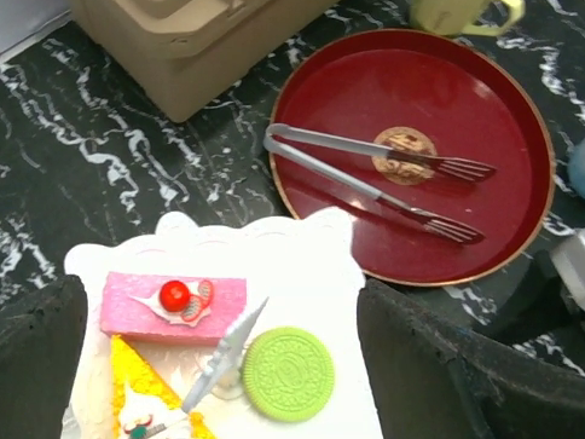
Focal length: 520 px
Starting at the green round cookie in the picture, which direction, right or left, leads horizontally to the pink cake?
A. right B. left
-> B
Suppose the right side of the image were blacked out. Would the pink cake be hidden?
A. yes B. no
-> B
